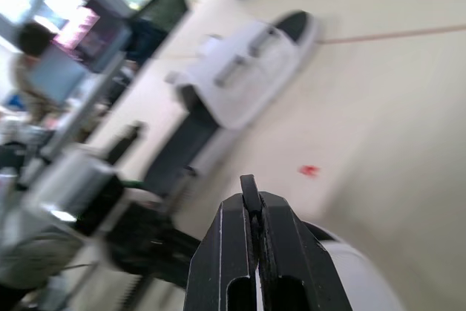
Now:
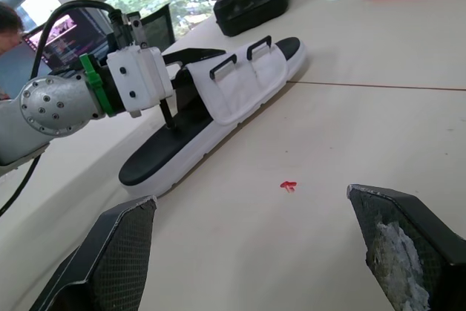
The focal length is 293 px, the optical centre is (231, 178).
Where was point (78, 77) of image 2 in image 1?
moved
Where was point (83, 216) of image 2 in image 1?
hidden
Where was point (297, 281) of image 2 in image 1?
hidden
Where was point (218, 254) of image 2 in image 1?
hidden
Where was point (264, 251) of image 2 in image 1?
hidden
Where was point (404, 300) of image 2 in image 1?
on the gripper
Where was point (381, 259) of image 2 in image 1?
on the gripper
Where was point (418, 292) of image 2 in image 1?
on the gripper
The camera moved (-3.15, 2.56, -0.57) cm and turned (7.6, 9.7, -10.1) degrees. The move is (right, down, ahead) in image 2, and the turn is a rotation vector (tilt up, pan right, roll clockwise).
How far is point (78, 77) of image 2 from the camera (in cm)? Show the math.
Same point in image 1: it moved, so can't triangulate
Depth by eye ~ 25.6 cm
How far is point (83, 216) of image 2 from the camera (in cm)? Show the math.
Same point in image 1: hidden, so can't triangulate
Depth by eye ~ 30.6 cm
